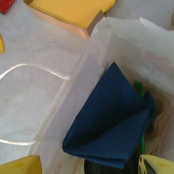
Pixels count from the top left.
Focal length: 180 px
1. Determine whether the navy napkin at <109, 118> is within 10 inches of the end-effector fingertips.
Yes.
